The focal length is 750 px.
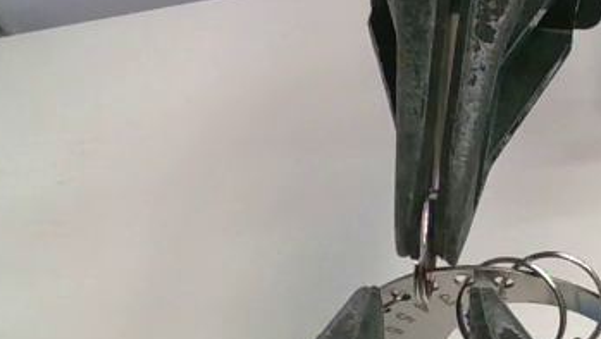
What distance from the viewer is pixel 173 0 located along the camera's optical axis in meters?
0.866

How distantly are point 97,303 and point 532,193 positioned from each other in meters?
0.300

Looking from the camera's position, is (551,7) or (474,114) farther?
(551,7)

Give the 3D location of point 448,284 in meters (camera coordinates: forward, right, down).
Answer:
(0.149, 0.030, 0.024)

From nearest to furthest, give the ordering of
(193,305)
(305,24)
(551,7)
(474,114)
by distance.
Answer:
1. (474,114)
2. (551,7)
3. (193,305)
4. (305,24)

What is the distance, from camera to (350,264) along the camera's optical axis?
467 mm

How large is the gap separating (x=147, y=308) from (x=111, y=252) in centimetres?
7.1

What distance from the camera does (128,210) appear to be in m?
0.587

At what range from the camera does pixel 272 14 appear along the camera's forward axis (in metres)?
0.725

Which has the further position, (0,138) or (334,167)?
(0,138)

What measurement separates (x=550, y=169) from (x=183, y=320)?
0.253 m

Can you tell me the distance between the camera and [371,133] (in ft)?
1.807

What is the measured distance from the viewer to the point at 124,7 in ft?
2.906

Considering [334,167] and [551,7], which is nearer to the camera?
[551,7]

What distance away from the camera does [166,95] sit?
684 millimetres

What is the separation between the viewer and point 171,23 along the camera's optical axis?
0.779 metres

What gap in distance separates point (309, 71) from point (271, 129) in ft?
0.234

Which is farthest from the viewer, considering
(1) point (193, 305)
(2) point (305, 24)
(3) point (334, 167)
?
(2) point (305, 24)

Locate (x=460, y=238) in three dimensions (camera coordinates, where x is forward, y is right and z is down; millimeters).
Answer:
(144, 32, 14)

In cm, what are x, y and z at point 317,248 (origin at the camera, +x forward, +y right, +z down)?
(48.8, 1.3, 5.2)

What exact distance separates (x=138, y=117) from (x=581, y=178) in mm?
387

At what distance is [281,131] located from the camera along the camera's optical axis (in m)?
0.591

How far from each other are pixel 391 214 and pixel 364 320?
0.370m
